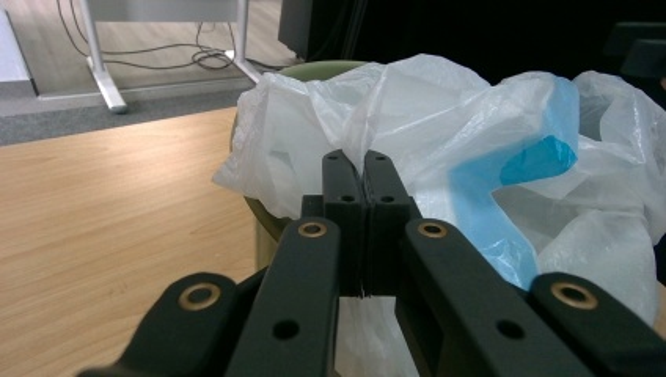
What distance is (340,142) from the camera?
136mm

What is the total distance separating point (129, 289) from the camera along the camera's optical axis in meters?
0.29

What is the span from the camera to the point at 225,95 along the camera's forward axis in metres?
1.78

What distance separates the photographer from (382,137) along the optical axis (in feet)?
0.46

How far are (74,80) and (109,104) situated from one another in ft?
0.94

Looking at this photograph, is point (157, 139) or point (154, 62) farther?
point (154, 62)

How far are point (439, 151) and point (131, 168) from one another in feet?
1.23

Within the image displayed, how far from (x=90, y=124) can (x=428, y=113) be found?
1.60m

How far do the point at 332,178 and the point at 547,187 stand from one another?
11.9 centimetres

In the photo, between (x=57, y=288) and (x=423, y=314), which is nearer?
(x=423, y=314)

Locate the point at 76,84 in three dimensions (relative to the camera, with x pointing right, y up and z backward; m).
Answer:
(-1.163, 0.474, -1.530)

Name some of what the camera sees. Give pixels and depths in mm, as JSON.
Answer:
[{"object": "bag", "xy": [472, 134], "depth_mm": 148}]

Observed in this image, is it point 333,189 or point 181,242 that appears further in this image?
point 181,242

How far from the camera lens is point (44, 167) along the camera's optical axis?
1.205ft

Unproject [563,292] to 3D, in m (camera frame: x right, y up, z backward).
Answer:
(0.041, -0.019, -0.061)

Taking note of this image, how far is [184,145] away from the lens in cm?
44.9

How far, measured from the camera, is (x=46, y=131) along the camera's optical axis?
128.2cm

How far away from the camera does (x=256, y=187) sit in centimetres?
13.7
